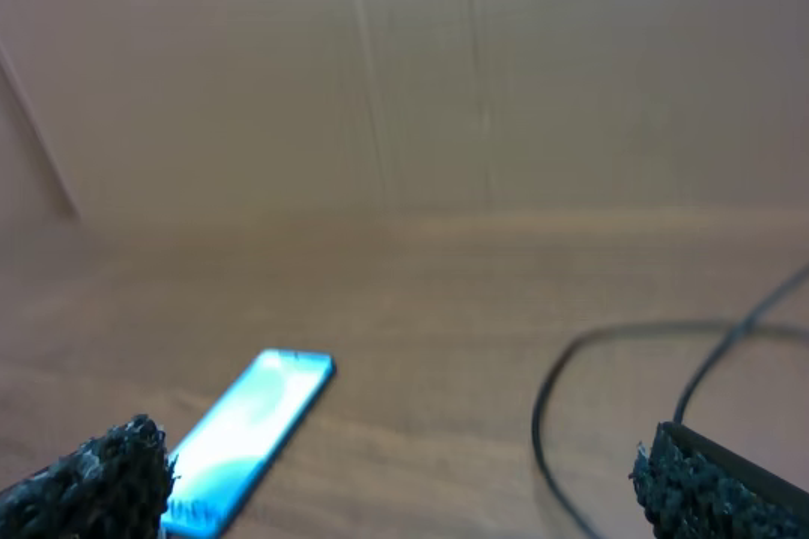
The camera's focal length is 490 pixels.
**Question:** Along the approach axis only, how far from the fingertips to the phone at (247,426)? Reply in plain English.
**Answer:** Approx. 0.196m.

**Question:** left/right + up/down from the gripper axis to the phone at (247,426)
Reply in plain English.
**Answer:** The gripper should go 0.121m left and 0.178m down.

